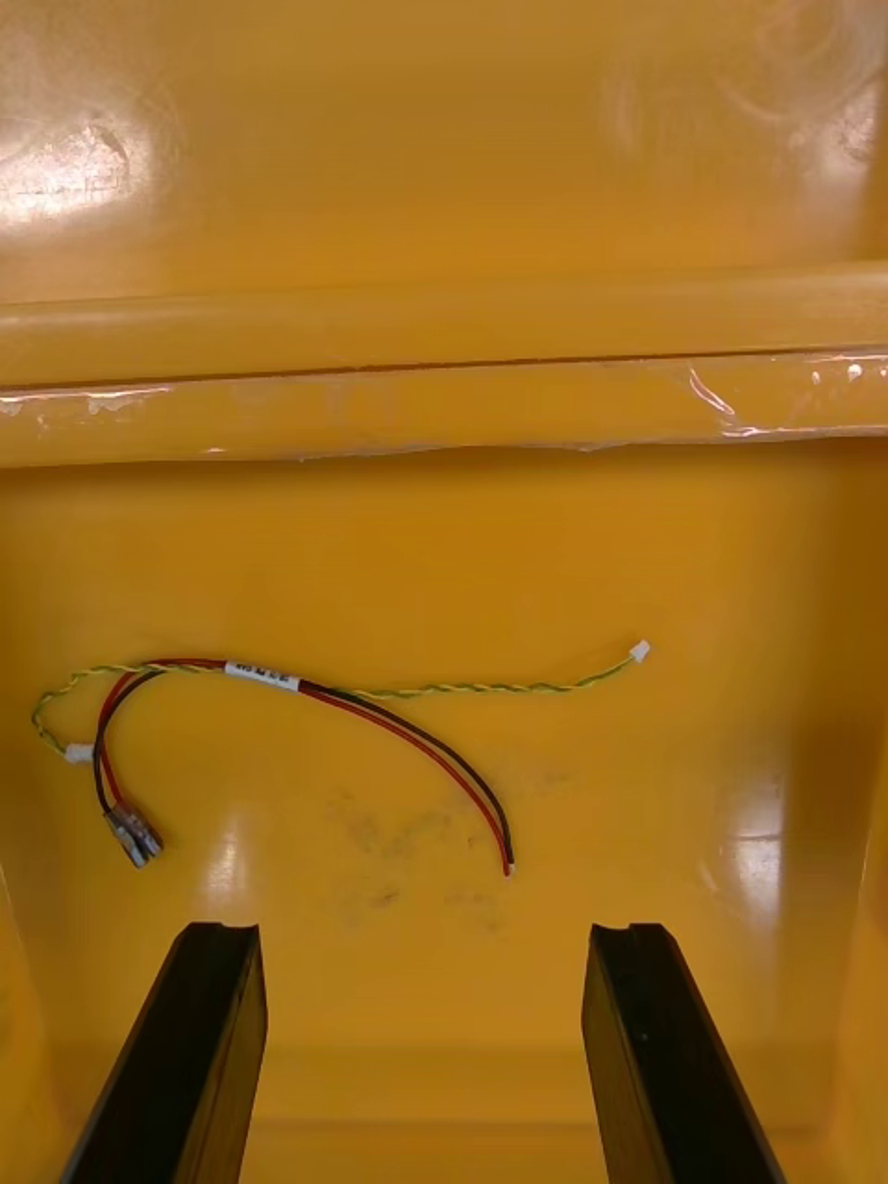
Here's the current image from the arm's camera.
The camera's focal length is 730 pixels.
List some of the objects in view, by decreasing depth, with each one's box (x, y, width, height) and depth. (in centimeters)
1. wire harness: [31, 640, 618, 237]; 24.5 cm
2. yellow plastic bin: [0, 0, 888, 1184]; 13.7 cm

